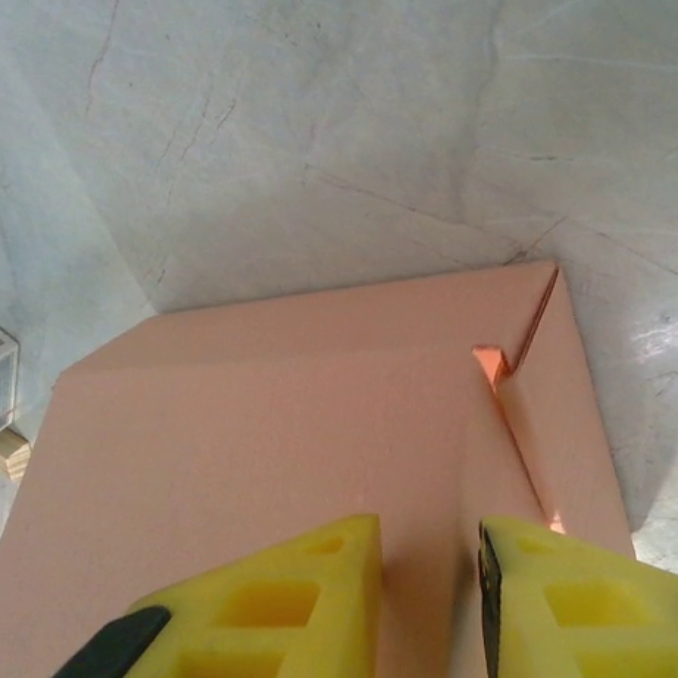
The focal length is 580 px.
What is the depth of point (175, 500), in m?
0.126
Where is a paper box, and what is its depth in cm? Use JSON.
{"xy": [428, 402], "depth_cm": 10.5}
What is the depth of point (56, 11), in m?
0.149
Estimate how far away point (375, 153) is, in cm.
13.6
